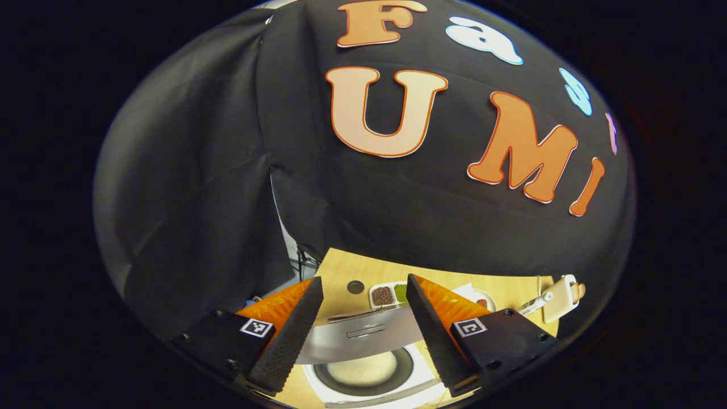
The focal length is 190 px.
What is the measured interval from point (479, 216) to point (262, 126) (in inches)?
30.31

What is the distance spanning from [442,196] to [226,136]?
66.8 cm

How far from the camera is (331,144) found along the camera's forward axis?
19.97 inches

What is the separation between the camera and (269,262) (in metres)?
0.846

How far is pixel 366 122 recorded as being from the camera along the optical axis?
422 millimetres

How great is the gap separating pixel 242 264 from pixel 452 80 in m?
1.031

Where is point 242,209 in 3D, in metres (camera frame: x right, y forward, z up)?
(-0.454, 0.570, -0.021)

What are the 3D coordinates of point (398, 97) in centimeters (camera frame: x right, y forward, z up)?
(8.1, 35.3, 28.7)

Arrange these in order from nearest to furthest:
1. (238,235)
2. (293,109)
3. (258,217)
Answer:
(293,109) < (238,235) < (258,217)

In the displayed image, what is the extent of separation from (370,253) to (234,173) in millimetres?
624

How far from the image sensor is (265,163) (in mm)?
599

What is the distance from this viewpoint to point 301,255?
111.8 centimetres

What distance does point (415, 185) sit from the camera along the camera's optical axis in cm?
48.1

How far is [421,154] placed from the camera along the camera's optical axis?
0.425 m

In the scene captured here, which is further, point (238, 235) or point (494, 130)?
point (238, 235)

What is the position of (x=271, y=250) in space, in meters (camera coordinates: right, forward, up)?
(-0.486, 0.839, -0.270)

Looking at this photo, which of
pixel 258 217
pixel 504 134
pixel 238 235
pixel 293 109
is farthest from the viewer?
pixel 258 217

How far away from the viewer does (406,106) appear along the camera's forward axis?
1.177 ft

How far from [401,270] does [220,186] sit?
26.82 inches

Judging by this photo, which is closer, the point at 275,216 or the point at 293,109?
the point at 293,109

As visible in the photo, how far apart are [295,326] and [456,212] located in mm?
510

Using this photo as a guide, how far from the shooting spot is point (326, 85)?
1.268 ft
